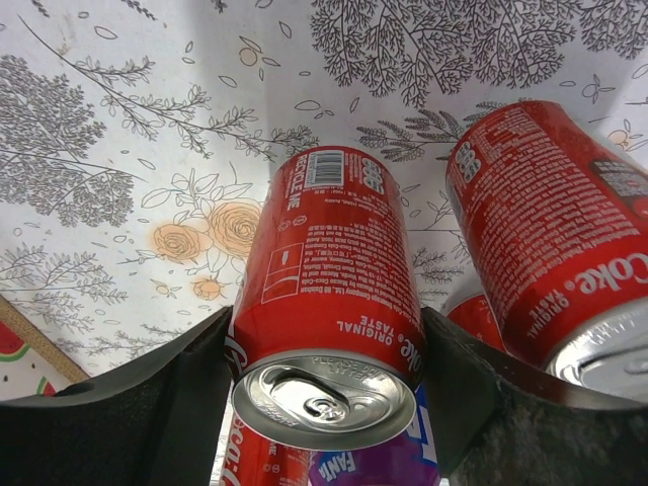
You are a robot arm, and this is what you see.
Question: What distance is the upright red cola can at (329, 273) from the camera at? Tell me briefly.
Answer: 114 mm.

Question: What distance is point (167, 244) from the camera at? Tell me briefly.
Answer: 232 mm.

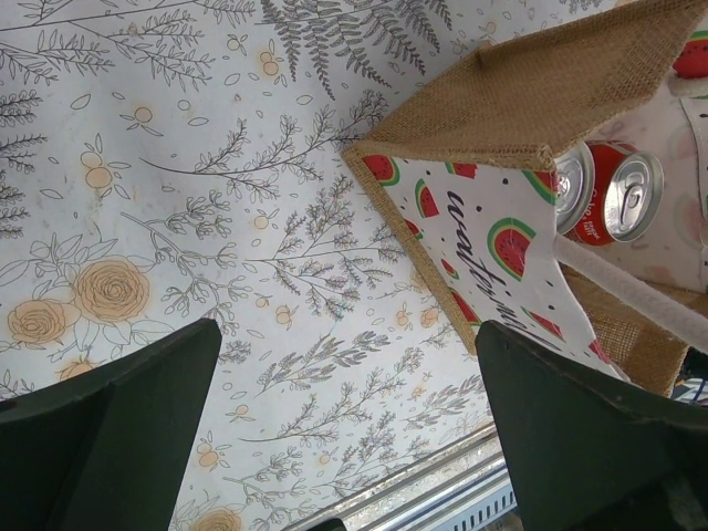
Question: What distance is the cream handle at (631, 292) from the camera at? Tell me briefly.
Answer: 154 mm.

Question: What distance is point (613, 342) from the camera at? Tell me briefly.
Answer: 288 mm.

